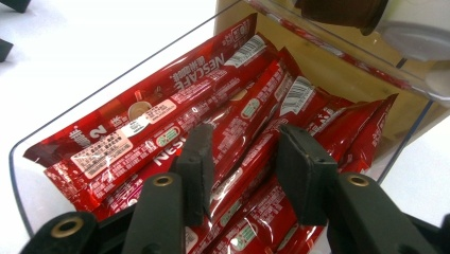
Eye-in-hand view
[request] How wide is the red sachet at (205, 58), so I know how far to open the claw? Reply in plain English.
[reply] The red sachet at (205, 58) measures 14 millimeters across.
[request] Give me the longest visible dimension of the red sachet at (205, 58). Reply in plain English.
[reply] Lengthwise, the red sachet at (205, 58) comes in at around 144 millimeters.
